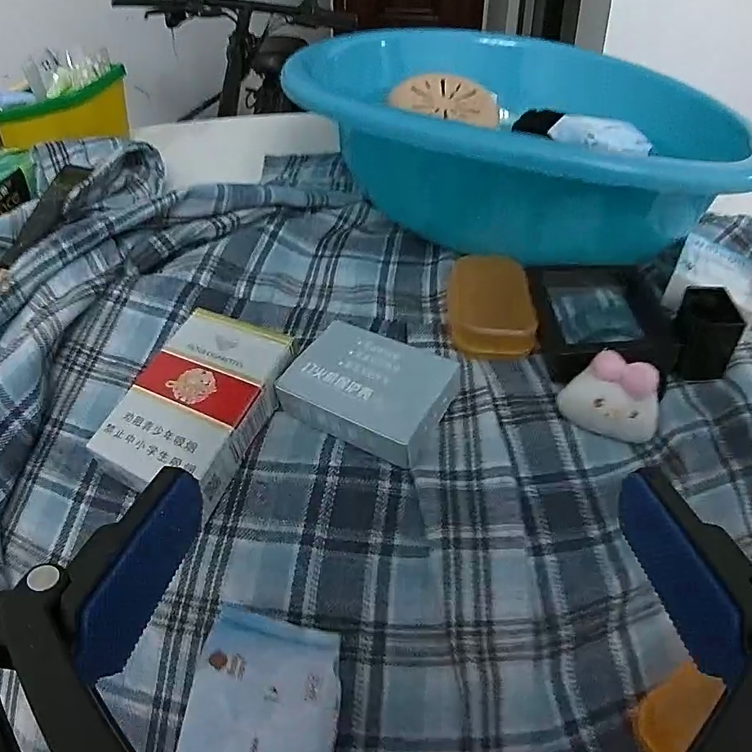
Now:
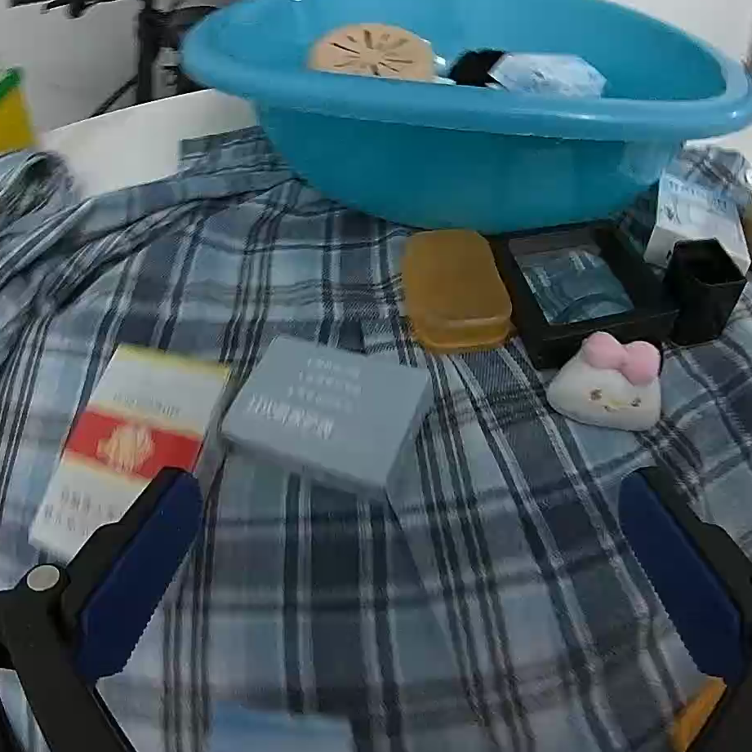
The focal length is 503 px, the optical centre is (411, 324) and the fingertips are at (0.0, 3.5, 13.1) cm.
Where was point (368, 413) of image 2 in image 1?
[402, 388]
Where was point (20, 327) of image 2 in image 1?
[108, 281]
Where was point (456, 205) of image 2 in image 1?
[500, 235]
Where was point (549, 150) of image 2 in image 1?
[587, 195]
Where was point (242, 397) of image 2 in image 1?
[298, 363]
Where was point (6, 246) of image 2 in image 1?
[100, 215]
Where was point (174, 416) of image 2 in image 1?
[237, 368]
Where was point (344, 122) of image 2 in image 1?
[410, 151]
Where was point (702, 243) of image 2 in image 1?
[710, 290]
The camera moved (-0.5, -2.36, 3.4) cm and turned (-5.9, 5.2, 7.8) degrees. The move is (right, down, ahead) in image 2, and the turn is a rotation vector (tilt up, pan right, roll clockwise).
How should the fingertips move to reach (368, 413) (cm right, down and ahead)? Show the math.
Match in image 1: (402, 388)
Lens distortion: small
Corrected for the turn = (402, 388) rotated by (5.9, -5.2, -7.8) degrees = (362, 340)
Disparity in y = 340 - 413 = -73 px
Pixels from centre = 340 - 324 = 16 px
Depth = (focal length * move down - pixels from centre * move ahead) / disparity = (503 * (-2.36) - 16 * 3.4) / (-73) = (-1187.08 - 54.4) / (-73) = -1241.48 / (-73) = 17.0 cm
Right of the camera = (x - centre x) * depth / focal length = (368 - 411) * 17.0 / 503 = -1.5 cm
Down from the camera = (y - centre y) * depth / focal length = (413 - 324) * 17.0 / 503 = 3.0 cm
From the fingertips = (right, down, depth) - fingertips = (-1.5, 3.0, 17.0) - (0.0, 3.5, 13.1) = (-1.5, -0.5, 3.9) cm
Would closing now pinch that exact spot? no
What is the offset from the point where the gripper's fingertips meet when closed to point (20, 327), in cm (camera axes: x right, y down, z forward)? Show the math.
Match in image 1: (108, 281)
Lens distortion: large, but it mostly cancels out here
Corrected for the turn = (108, 281) rotated by (5.9, -5.2, -7.8) degrees = (31, 272)
Disparity in y = 272 - 327 = -55 px
Pixels from centre = 272 - 324 = -52 px
Depth = (focal length * move down - pixels from centre * move ahead) / disparity = (503 * (-2.36) - (-52) * 3.4) / (-55) = (-1187.08 - (-176.8)) / (-55) = -1010.28 / (-55) = 18.4 cm
Right of the camera ≈ -18.4 cm
Down from the camera ≈ 0.1 cm
From the fingertips = (right, down, depth) - fingertips = (-18.4, 0.1, 18.4) - (0.0, 3.5, 13.1) = (-18.4, -3.4, 5.3) cm
Would closing now pinch that exact spot? no
